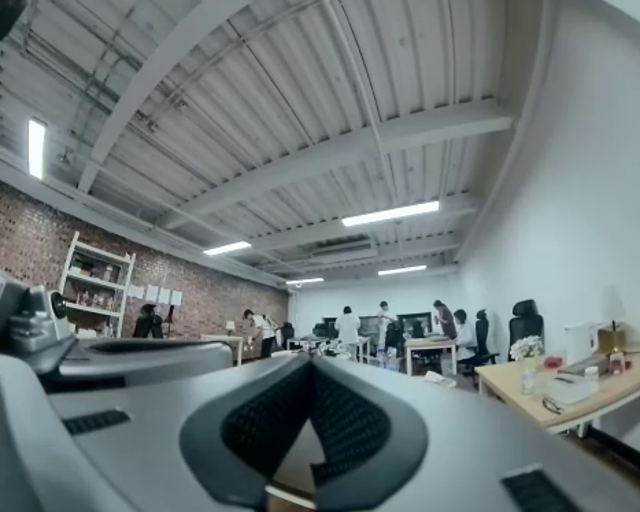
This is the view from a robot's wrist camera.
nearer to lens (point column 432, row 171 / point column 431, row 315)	point column 432, row 171
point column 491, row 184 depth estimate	2.26m
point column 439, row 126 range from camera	1.59m
